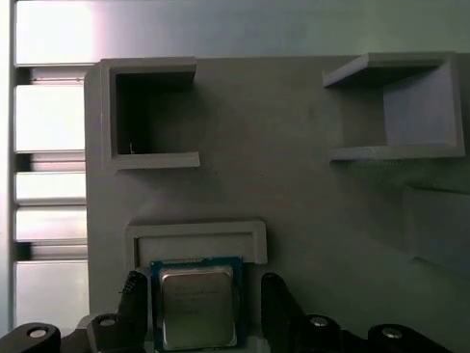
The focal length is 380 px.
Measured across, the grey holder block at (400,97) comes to 4.7 cm.
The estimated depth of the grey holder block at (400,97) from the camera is 16.0 cm.
